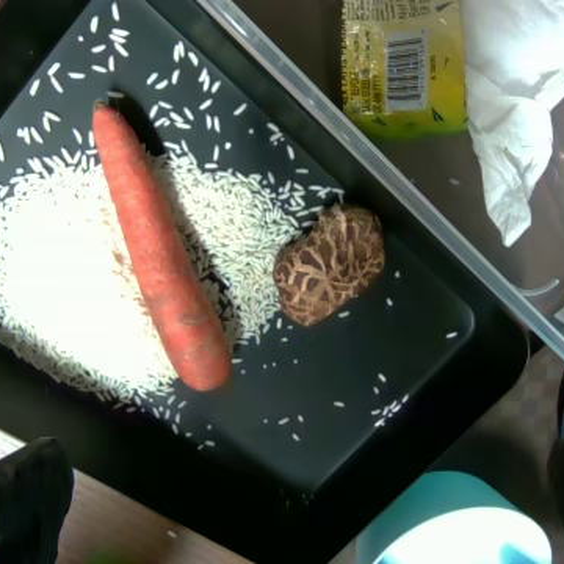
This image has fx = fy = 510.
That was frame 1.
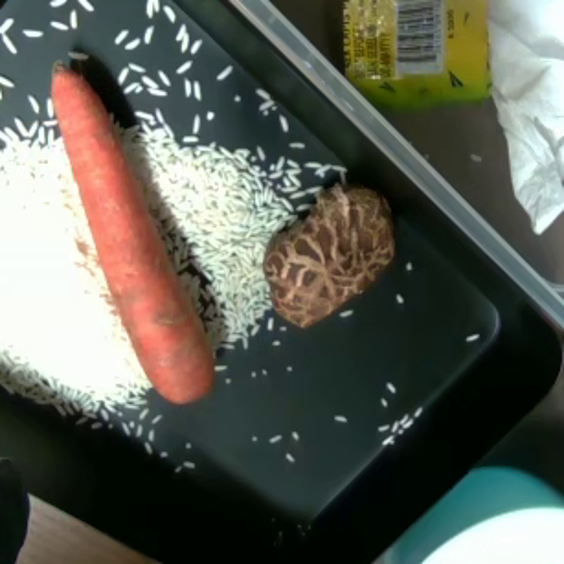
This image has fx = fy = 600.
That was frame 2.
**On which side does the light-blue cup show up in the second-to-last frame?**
right

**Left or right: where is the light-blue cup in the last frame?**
right

